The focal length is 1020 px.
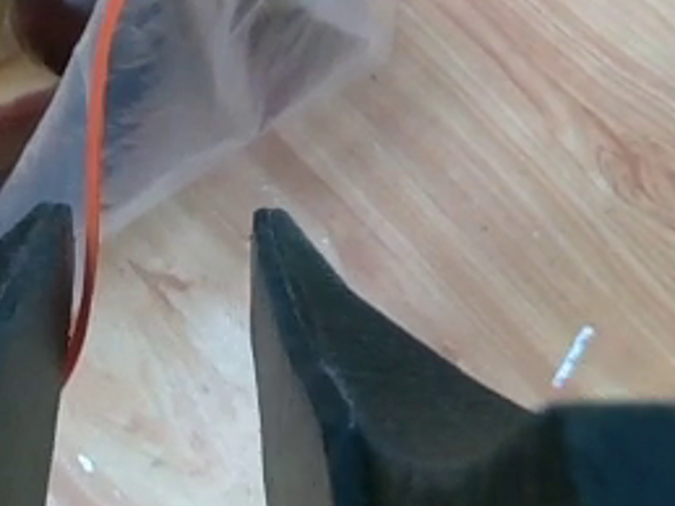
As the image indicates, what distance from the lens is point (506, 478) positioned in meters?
0.044

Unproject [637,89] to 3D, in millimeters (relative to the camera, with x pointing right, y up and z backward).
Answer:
(117, 65, -411)

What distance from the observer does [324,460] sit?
0.082 m

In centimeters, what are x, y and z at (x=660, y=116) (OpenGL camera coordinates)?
(12.6, 5.5, -41.3)

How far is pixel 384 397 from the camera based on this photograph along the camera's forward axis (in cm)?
8.4

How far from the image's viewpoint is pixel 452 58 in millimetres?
396

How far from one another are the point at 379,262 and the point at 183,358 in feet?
0.269

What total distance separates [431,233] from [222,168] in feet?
0.274

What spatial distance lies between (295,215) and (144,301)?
0.065m

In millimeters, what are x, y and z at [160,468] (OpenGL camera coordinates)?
(-66, -78, -383)

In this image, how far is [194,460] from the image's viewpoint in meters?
0.385

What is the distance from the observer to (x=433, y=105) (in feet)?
1.298

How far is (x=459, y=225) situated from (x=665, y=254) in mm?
82

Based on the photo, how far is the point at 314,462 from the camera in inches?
3.50

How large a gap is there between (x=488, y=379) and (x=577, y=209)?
7.3 centimetres

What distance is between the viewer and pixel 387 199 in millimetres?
394

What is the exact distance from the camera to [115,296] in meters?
0.376

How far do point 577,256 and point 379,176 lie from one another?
8.3cm
